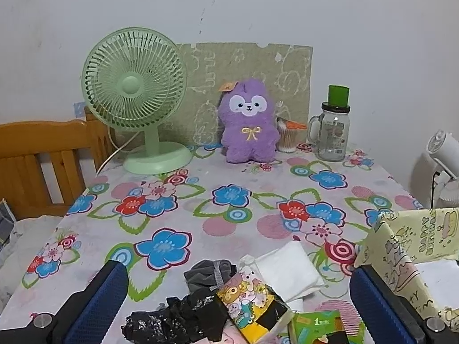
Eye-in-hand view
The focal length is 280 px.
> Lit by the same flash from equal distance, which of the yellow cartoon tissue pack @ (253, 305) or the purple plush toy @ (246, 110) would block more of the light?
The purple plush toy
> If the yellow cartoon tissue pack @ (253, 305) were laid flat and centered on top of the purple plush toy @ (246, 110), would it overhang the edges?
No
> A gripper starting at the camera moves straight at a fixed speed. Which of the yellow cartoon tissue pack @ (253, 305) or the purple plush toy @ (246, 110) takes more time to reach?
The purple plush toy
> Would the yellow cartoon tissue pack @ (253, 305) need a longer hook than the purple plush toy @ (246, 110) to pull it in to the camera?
No
